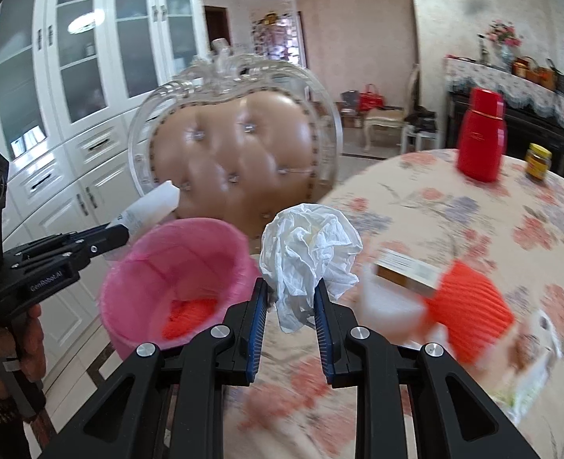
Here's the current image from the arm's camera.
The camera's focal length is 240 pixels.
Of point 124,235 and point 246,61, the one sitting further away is point 246,61.
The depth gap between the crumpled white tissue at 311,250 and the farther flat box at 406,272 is 9 cm.
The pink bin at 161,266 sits 41 cm from the camera.
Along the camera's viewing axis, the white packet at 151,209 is 20 cm out.
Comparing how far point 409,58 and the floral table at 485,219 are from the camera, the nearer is the floral table at 485,219.
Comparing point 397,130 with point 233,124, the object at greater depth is point 397,130.
